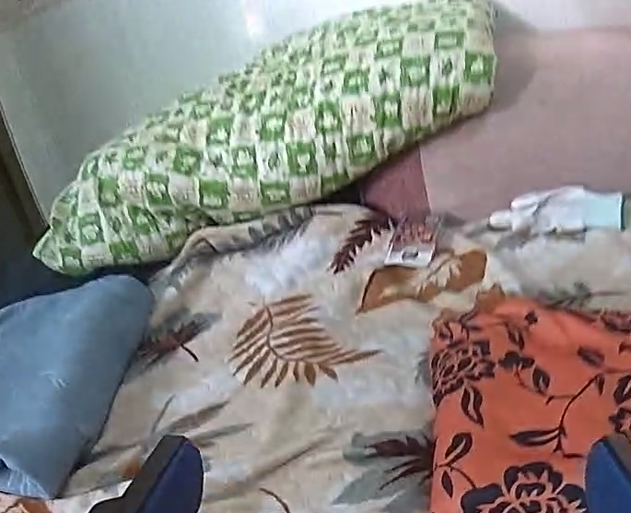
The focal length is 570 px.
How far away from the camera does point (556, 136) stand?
0.689 m

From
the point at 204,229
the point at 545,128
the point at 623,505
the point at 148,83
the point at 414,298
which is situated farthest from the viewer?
the point at 148,83

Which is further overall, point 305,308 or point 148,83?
point 148,83

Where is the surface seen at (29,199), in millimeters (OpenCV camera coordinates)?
(-706, -145, 1258)

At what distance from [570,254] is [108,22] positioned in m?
1.026

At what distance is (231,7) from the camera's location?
40.33 inches

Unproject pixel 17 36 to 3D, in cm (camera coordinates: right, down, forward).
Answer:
(-73.3, -53.0, 115.7)

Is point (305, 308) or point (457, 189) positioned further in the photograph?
point (457, 189)

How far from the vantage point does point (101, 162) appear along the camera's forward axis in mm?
748

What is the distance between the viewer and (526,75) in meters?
0.720

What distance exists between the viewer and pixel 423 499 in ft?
1.243

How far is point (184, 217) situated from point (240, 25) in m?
0.497

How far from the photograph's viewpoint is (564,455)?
319 millimetres

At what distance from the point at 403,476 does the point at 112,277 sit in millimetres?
466

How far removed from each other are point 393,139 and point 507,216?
0.579ft

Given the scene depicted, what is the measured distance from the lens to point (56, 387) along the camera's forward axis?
518 millimetres

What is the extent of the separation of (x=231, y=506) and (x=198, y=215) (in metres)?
0.423

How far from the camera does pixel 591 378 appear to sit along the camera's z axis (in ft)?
1.213

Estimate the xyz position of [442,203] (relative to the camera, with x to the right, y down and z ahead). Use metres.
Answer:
(0.171, -0.073, 0.753)

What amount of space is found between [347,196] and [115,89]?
0.686m

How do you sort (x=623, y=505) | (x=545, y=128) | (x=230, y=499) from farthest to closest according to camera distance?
(x=545, y=128) → (x=230, y=499) → (x=623, y=505)

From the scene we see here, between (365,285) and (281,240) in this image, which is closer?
(365,285)

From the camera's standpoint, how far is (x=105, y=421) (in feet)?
1.788
